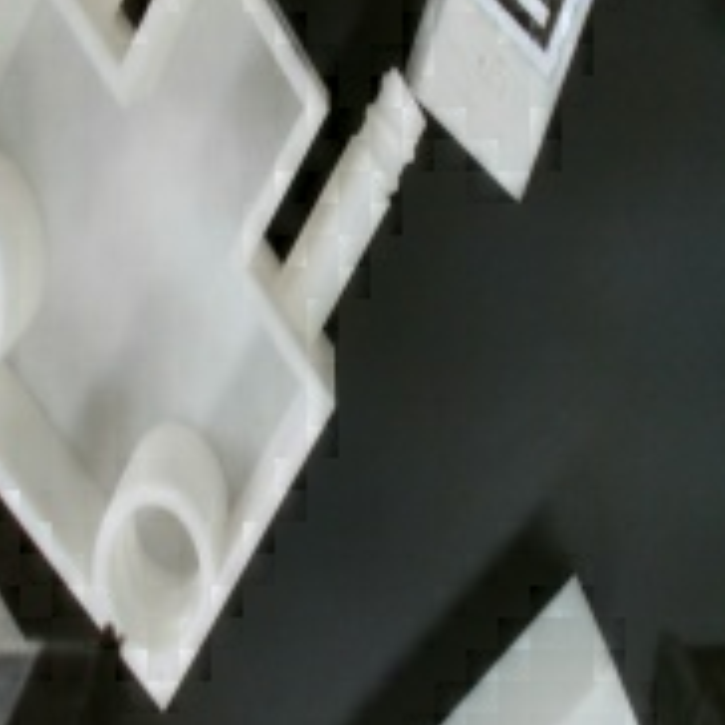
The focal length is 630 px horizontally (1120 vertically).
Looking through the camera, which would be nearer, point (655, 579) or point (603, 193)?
point (603, 193)

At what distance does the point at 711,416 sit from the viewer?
0.202 meters

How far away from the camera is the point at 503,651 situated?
21.3cm

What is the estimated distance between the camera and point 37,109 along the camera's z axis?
0.174 meters

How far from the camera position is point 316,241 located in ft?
0.554

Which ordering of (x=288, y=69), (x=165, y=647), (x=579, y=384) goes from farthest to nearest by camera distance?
(x=579, y=384)
(x=165, y=647)
(x=288, y=69)

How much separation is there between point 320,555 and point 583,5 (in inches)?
4.66

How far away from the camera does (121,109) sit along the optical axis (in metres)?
0.175

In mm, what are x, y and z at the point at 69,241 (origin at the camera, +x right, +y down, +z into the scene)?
(-85, -20, 180)

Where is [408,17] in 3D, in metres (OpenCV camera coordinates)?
(0.013, -0.054, 0.177)

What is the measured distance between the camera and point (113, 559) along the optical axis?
0.581ft

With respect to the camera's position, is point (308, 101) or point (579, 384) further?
point (579, 384)

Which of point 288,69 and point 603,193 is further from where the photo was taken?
point 603,193

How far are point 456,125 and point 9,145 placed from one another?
124 mm

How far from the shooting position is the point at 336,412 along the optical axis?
195mm

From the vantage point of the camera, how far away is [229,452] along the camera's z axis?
0.636ft

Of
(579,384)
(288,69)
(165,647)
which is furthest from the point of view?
(579,384)

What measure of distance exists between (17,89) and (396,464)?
0.125m

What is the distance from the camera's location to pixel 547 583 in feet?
0.686

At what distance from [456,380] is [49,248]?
0.122 meters

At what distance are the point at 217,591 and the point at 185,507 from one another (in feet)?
0.052

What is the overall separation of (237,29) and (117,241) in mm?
49

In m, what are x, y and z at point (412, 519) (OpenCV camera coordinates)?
(0.016, 0.029, 0.203)
